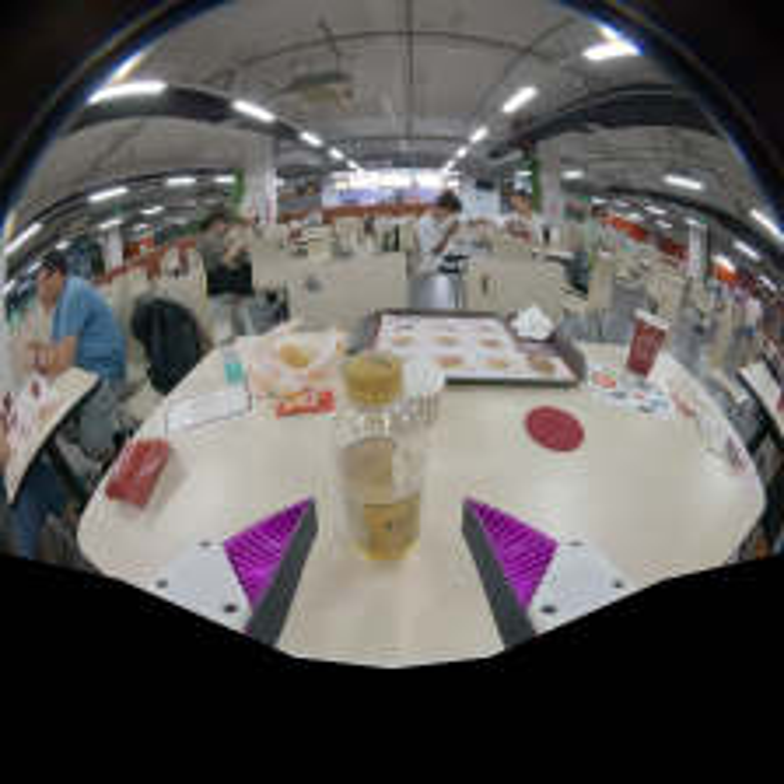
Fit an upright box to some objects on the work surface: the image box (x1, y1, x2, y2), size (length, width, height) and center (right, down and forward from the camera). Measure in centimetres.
small clear bottle: [332, 350, 427, 560]; [5.0, 4.2, 17.7]; [-0.7, 6.9, 19.8] cm

